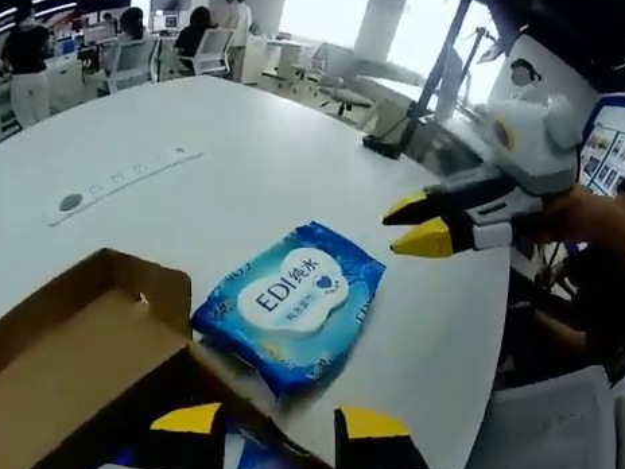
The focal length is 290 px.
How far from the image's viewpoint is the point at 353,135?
2.342ft

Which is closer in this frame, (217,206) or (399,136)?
(217,206)

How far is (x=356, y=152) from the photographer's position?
24.50 inches

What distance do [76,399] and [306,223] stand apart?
1.091ft

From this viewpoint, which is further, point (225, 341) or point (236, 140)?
point (236, 140)

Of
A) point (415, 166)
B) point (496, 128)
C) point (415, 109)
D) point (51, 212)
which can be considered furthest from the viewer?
point (415, 109)

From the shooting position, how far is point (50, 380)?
111 millimetres

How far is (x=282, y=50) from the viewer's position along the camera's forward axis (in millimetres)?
3635

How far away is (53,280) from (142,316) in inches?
4.39

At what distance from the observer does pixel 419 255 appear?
21.0 cm

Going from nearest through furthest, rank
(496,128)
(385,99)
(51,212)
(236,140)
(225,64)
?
(496,128) → (51,212) → (236,140) → (385,99) → (225,64)

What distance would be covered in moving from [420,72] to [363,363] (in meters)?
4.24

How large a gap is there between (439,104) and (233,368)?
0.90 metres

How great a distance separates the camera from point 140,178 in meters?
0.38

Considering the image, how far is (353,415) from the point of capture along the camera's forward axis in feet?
0.30

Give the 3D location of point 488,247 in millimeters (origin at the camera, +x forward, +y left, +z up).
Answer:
(188, -135, -5)

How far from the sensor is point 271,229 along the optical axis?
1.179 feet

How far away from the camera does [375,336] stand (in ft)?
0.93

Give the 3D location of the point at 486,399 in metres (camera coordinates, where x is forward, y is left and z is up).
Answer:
(0.253, -0.220, -0.185)

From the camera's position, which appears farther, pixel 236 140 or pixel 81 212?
pixel 236 140

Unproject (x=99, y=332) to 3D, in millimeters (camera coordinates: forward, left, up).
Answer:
(158, 159, -68)

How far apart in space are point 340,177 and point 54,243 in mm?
468

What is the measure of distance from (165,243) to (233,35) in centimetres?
296.5
